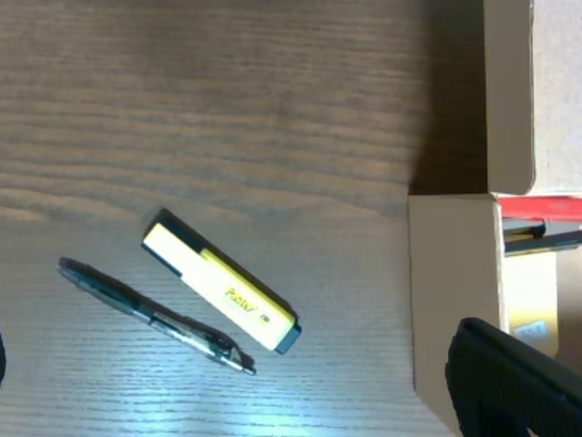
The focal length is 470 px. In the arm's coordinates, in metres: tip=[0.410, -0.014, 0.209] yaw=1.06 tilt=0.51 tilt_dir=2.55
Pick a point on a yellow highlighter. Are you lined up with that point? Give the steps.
Yellow highlighter: at (175, 242)
Spot straight below the gripper: (204, 245)
Offset right in the image ≈ -0.019 m
Offset up in the image ≈ 0.003 m
Image right, in the arm's axes = (cos(yaw), sin(yaw)) = (cos(1.06), sin(1.06)) = (0.489, 0.872)
Image up, in the arm's axes = (-sin(yaw), cos(yaw)) = (-0.872, 0.489)
Move = offset right * image right + offset up * image up = -0.019 * (0.489, 0.872) + 0.003 * (-0.872, 0.489) = (-0.012, -0.015) m
Goal = tip + move = (0.410, -0.014) + (-0.012, -0.015) = (0.398, -0.029) m
Distance to move = sqrt((-0.012)^2 + (-0.015)^2) = 0.019 m
Lined up (within 0.02 m)? 0.019 < 0.02, so yes
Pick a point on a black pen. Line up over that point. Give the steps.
Black pen: at (181, 328)
Spot straight below the gripper: (204, 245)
Offset right in the image ≈ -0.015 m
Offset up in the image ≈ -0.053 m
Image right, in the arm's axes = (cos(yaw), sin(yaw)) = (cos(1.06), sin(1.06)) = (0.489, 0.872)
Image up, in the arm's axes = (-sin(yaw), cos(yaw)) = (-0.872, 0.489)
Move = offset right * image right + offset up * image up = -0.015 * (0.489, 0.872) + (-0.053) * (-0.872, 0.489) = (0.039, -0.039) m
Goal = tip + move = (0.410, -0.014) + (0.039, -0.039) = (0.449, -0.053) m
Distance to move = sqrt(0.039^2 + (-0.039)^2) = 0.055 m
Lined up before moving (within 0.02 m)? 0.055 >= 0.02, so no
